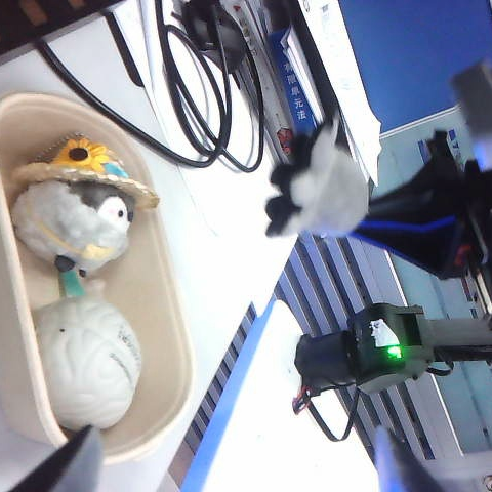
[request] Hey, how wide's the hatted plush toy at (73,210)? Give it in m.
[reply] 0.066
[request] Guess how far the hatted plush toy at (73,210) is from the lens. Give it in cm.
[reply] 23.1
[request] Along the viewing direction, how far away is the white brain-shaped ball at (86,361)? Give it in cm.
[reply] 21.8
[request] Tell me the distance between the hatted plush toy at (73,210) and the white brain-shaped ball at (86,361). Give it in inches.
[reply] 2.9
